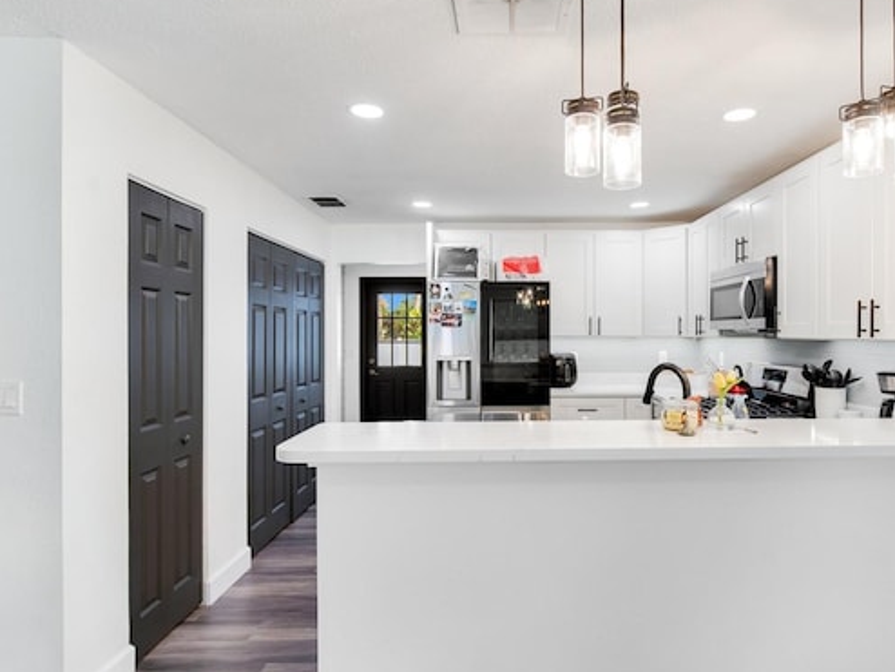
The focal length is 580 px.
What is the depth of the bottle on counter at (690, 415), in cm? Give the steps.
Endpoints: (693, 398), (689, 436)
True span ≈ 11.8 cm
Span in pixels = √((693 - 689)² + (436 - 398)²) = 38 px
Distance from the camera = focal length · true span / span in pixels = 580 · 11.8 / 38 = 180.1 cm
